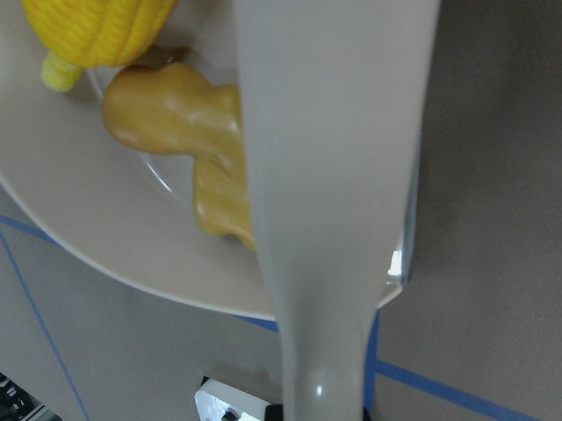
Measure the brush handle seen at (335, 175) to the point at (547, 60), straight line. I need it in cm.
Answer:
7
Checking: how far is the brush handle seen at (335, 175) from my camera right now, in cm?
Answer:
10
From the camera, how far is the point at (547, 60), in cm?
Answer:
12
